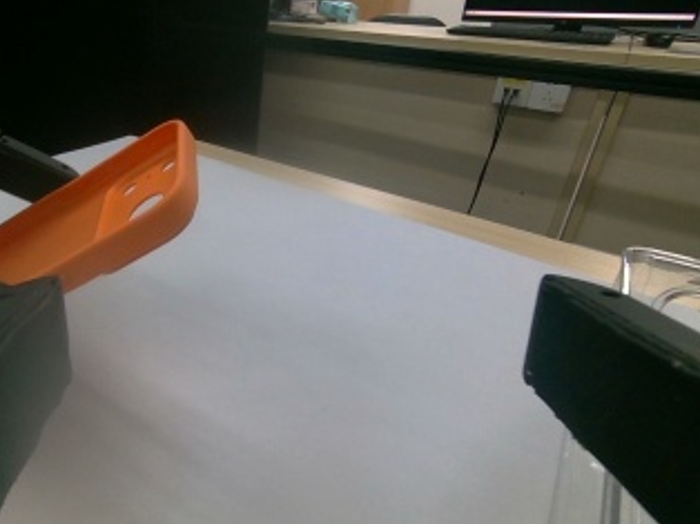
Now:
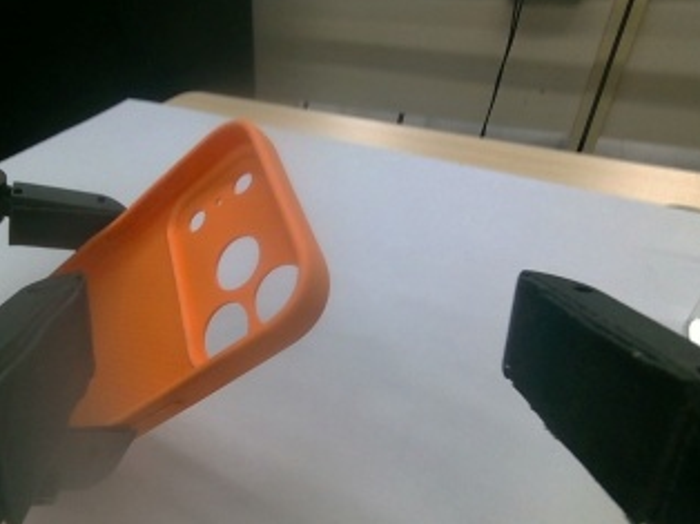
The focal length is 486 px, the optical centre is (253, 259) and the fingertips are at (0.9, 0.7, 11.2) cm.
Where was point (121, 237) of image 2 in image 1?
[71, 200]
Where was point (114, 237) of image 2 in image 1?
[66, 198]
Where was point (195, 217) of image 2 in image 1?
[129, 187]
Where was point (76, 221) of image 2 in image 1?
[39, 174]
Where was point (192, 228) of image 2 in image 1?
[125, 194]
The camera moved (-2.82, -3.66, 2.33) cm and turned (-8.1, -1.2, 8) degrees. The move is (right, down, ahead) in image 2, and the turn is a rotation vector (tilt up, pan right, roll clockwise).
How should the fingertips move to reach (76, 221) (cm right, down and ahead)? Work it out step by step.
Same point in image 1: (39, 174)
Lens distortion: small
Without the rotation = (39, 174) rotated by (8.1, 1.2, -8) degrees = (30, 133)
Shift in y = 133 − 221 = -88 px
Pixels from centre = 133 − 259 = -126 px
Depth = (focal length × move down − pixels from centre × move ahead) / shift = (486 × (-3.66) − (-126) × 2.33) / (-88) = (-1778.76 − (-293.58)) / (-88) = -1485.18 / (-88) = 16.9 cm
Right of the camera = (x − centre x) × depth / focal length = (76 − 253) × 16.9 / 486 = -6.2 cm
Down from the camera = (y − centre y) × depth / focal length = (221 − 259) × 16.9 / 486 = -1.3 cm
Offset = (right, down, depth) − fingertips = (-6.2, -1.3, 16.9) − (0.9, 0.7, 11.2) = (-7.1, -2.0, 5.7) cm
Would the fingertips close on that exact spot? no
